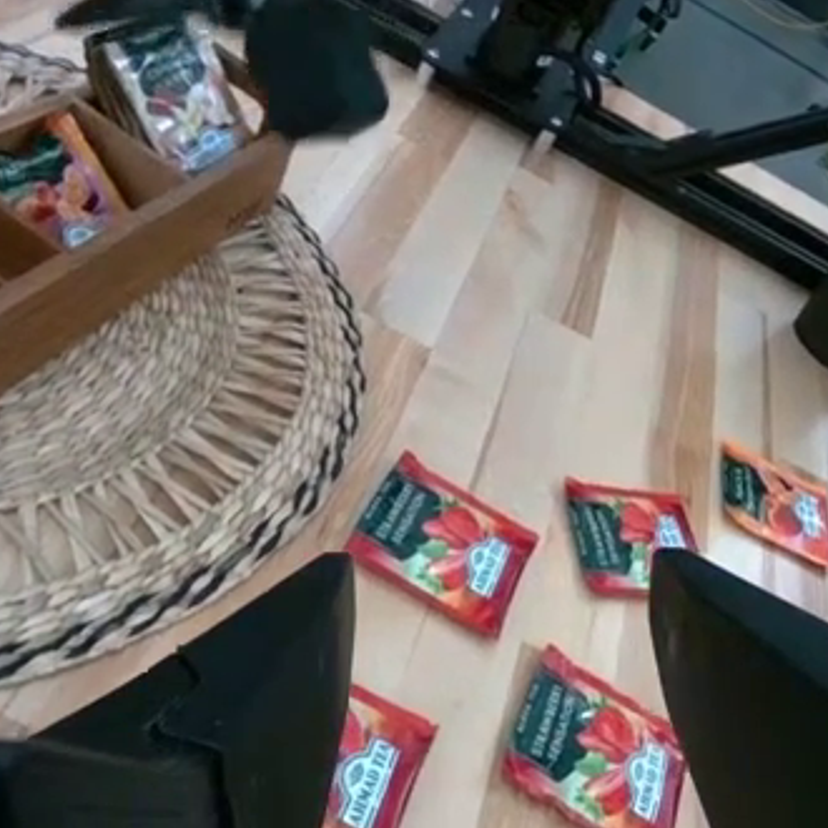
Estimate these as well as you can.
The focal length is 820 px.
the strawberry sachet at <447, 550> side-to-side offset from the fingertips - Left: 5 mm.
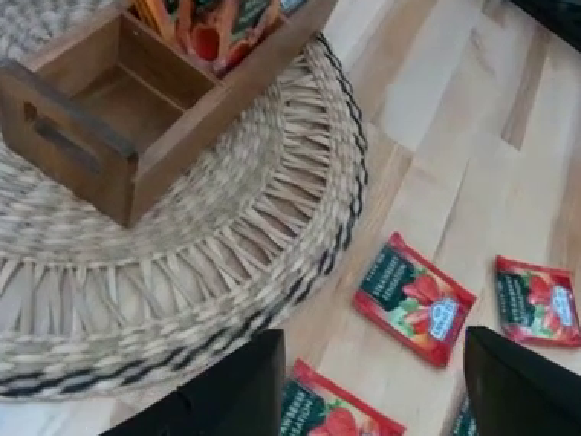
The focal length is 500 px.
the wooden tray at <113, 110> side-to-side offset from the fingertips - Left: 138 mm.
